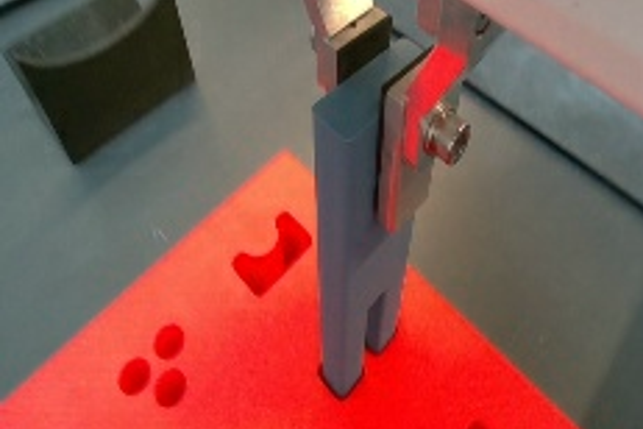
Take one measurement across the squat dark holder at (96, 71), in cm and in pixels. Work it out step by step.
Real size ~ 11.0 cm
Opposite edges: (81, 7), (144, 113)
Size in pixels = sqrt((144 - 81)**2 + (113 - 7)**2) = 123 px
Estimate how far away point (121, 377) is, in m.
0.215
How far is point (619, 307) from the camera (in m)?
0.280
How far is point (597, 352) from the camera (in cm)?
26.7
